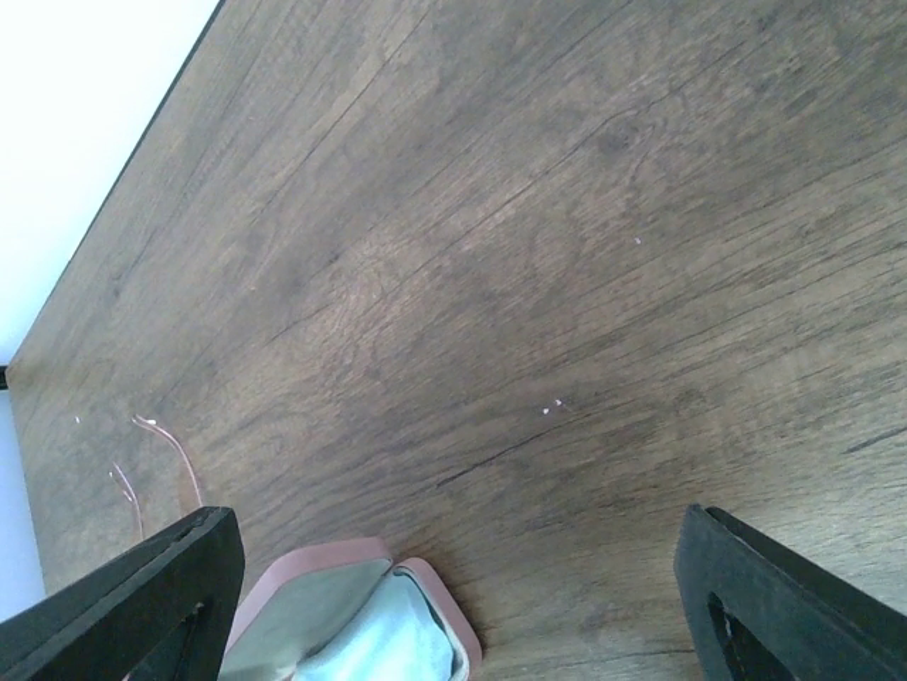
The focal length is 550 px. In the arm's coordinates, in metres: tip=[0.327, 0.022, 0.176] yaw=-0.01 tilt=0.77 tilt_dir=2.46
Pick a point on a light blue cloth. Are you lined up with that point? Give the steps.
Light blue cloth: at (391, 641)
Spot straight below the gripper: (701, 428)
Error right in the image ≈ -0.157 m
Error up in the image ≈ -0.132 m
Image right, in the arm's axes = (cos(yaw), sin(yaw)) = (cos(-0.01), sin(-0.01)) = (1.000, -0.010)
Image up, in the arm's axes = (-sin(yaw), cos(yaw)) = (0.010, 1.000)
Move = error right × image right + error up × image up = -0.157 × (1.000, -0.010) + (-0.132) × (0.010, 1.000) = (-0.158, -0.130) m
New position = tip + move = (0.327, 0.022) + (-0.158, -0.130) = (0.169, -0.108) m
Length of the move = √((-0.158)² + (-0.130)²) = 0.205 m
Lined up (within 0.02 m)? 0.205 ≥ 0.02, so no
